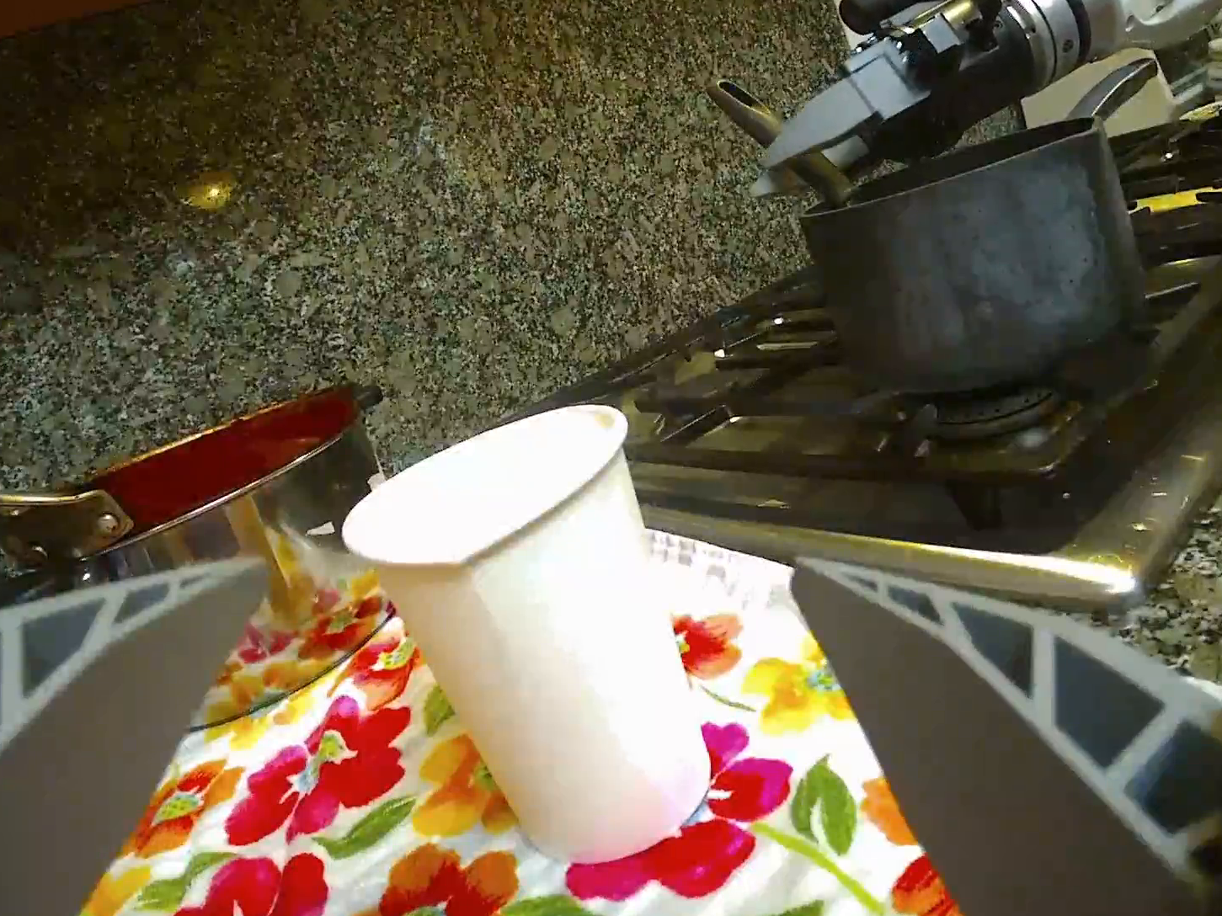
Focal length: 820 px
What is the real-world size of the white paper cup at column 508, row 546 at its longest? 126 millimeters.
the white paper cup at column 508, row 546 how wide 63 millimeters.
